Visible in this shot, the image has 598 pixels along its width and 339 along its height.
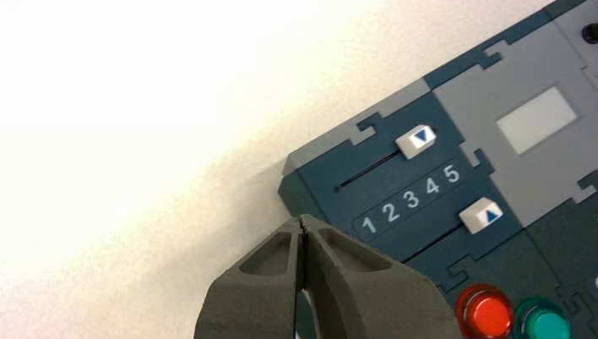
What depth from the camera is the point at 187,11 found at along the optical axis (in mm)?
317

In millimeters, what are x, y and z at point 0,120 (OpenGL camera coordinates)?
(-248, 41, -286)

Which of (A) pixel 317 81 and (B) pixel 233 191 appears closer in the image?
(B) pixel 233 191

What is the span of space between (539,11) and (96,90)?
13.23 inches

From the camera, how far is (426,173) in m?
0.224

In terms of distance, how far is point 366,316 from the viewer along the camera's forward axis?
0.072 m

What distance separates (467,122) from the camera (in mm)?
233

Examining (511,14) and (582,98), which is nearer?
(582,98)

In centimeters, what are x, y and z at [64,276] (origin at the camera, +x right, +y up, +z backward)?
(-18.2, -8.4, -27.2)

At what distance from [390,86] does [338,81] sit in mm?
46

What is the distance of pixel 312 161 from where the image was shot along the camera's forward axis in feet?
0.715

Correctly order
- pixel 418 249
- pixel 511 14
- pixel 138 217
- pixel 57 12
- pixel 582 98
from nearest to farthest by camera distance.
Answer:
1. pixel 418 249
2. pixel 582 98
3. pixel 138 217
4. pixel 57 12
5. pixel 511 14

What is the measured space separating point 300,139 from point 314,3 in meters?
0.127

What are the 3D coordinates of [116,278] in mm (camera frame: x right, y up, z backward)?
(-142, -85, -276)

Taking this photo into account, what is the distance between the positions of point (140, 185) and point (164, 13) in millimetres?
153

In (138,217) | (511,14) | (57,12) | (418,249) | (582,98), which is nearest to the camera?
(418,249)

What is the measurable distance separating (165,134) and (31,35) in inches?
5.87

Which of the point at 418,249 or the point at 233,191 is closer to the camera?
the point at 418,249

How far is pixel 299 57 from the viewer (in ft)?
1.052

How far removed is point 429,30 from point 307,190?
217 millimetres

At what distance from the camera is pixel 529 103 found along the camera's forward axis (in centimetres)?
24.0

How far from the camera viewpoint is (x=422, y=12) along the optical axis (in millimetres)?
340

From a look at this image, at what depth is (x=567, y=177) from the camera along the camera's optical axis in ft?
0.768
